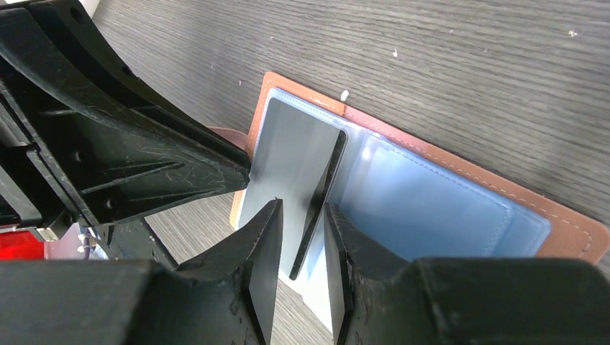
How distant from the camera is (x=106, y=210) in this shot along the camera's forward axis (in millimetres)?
163

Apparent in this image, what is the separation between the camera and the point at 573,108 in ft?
0.305

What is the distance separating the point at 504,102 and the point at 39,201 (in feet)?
0.657

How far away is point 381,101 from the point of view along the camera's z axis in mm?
134

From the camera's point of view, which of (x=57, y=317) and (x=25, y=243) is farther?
(x=25, y=243)

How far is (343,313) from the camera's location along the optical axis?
0.240ft

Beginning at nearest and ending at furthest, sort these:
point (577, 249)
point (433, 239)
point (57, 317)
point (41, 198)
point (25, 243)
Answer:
1. point (57, 317)
2. point (577, 249)
3. point (433, 239)
4. point (41, 198)
5. point (25, 243)

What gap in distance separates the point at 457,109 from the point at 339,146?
0.050 metres

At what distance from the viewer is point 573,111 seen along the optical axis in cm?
9.3

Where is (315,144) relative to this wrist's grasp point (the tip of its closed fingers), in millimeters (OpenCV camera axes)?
(7, -31, 1)

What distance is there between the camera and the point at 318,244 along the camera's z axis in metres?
0.155

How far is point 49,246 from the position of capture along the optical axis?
65.9 cm

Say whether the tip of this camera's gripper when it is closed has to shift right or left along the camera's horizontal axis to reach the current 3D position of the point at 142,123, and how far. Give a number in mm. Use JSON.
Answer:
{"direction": "left", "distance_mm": 73}

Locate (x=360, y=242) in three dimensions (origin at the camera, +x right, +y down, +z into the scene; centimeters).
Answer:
(1.6, 2.0, 9.3)

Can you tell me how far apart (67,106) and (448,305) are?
15.2 cm

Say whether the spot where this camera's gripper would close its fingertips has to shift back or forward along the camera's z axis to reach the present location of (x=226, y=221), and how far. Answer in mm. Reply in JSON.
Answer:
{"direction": "forward", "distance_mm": 70}

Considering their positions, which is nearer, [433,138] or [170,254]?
[433,138]

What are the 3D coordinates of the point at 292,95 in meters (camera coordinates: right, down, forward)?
(-0.008, -0.041, 0.162)

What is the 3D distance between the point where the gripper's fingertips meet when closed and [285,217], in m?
0.021

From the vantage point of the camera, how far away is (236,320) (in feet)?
0.194

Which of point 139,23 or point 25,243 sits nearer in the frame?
point 139,23

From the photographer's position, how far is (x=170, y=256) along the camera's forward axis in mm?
286

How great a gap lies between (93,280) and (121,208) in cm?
15.5

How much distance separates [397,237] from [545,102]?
68mm

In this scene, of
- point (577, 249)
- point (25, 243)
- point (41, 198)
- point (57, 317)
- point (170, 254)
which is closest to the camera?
point (57, 317)

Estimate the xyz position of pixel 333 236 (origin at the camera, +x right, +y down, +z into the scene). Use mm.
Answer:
(9, 21, 103)

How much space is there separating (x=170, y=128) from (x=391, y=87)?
0.112m
